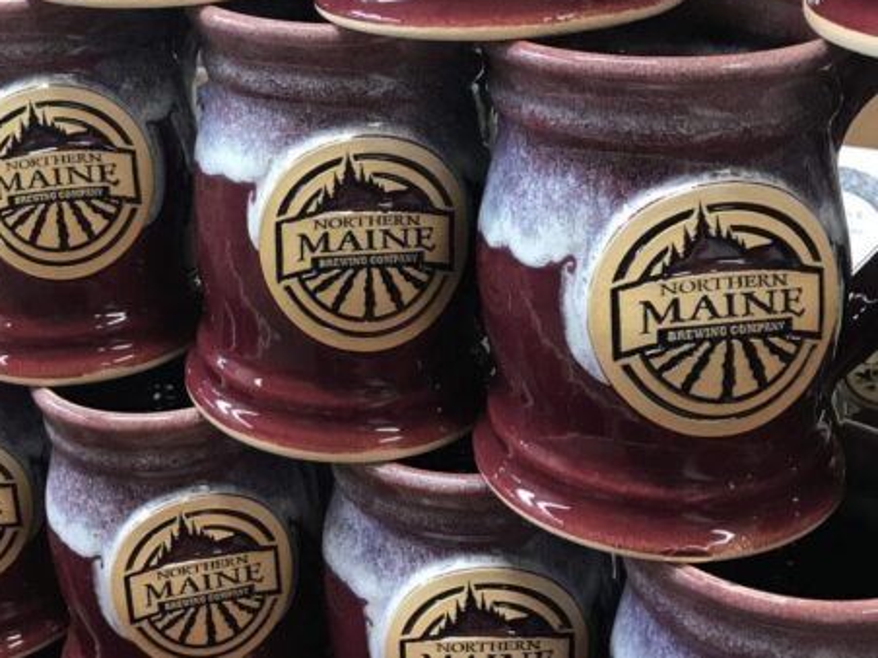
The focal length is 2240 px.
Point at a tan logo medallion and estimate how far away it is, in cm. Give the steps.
Location: (715, 307)
Opposite edges: (634, 408), (799, 200)
Size in the image = sqrt((799 - 634)**2 + (408 - 200)**2) = 265 px
True size ~ 6.2 cm
Distance from the camera = focal length * true size / size in the image = 2240 * 6.2 / 265 = 52.4 cm
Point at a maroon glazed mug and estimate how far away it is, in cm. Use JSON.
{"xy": [335, 235], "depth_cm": 57.0}
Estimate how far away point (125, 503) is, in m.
0.62
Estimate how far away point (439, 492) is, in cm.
57.3
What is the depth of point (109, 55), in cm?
62.3
